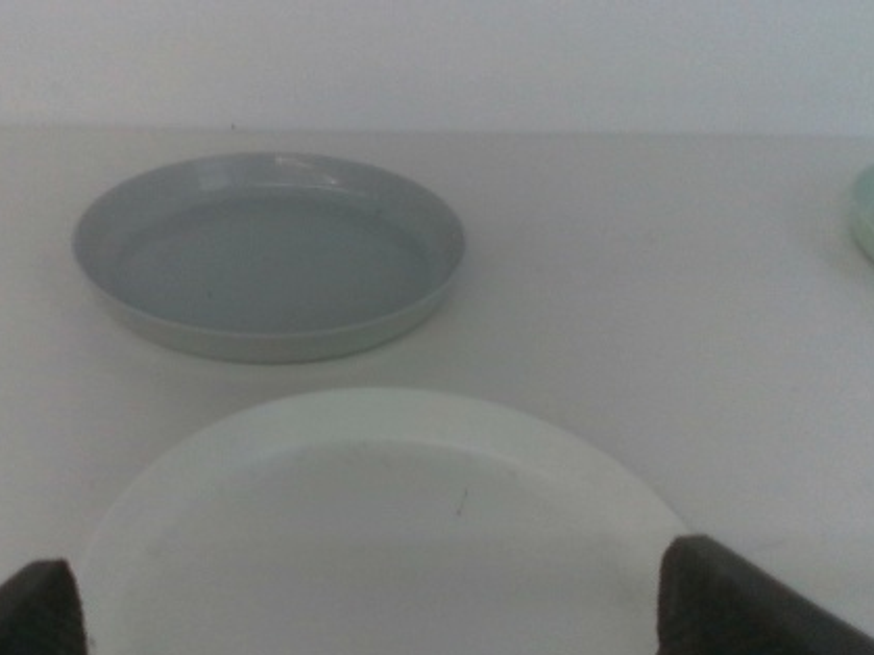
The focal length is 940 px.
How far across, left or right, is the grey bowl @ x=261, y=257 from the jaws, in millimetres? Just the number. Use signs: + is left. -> 47
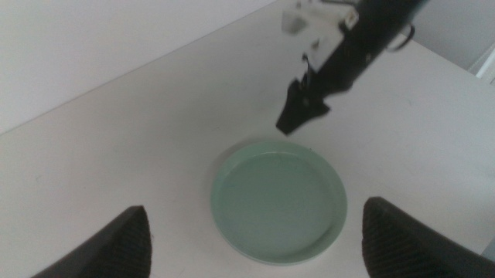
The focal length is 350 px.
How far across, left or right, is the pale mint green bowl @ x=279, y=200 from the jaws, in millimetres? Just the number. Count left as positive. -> -44
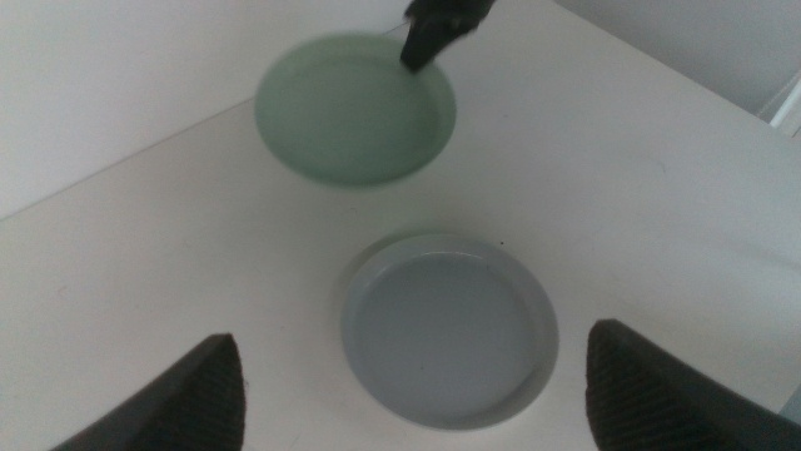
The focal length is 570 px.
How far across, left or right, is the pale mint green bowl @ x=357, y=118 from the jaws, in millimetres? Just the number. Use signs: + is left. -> 44
